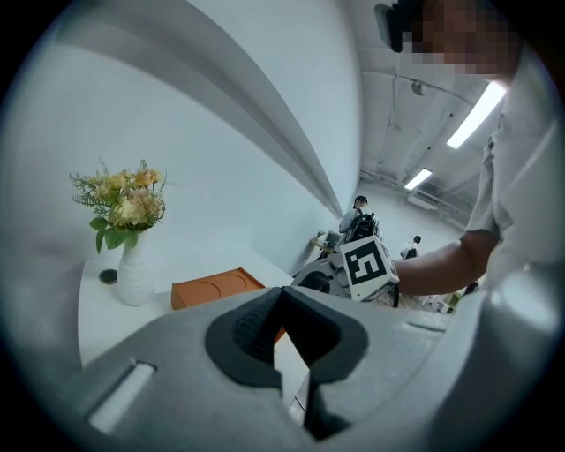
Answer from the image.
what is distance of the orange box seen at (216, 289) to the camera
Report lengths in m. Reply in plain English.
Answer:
0.328 m.
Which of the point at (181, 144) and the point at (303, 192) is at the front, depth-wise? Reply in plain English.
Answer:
It's the point at (181, 144).
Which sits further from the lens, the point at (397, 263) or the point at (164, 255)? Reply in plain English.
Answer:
Farther: the point at (164, 255)
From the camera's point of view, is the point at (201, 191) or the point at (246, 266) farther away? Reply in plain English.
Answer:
The point at (246, 266) is deeper.
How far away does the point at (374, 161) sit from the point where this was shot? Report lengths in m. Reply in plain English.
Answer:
Approximately 2.903 m.
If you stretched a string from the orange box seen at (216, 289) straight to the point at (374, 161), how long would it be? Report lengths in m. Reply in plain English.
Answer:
Somewhere around 4.092 m.
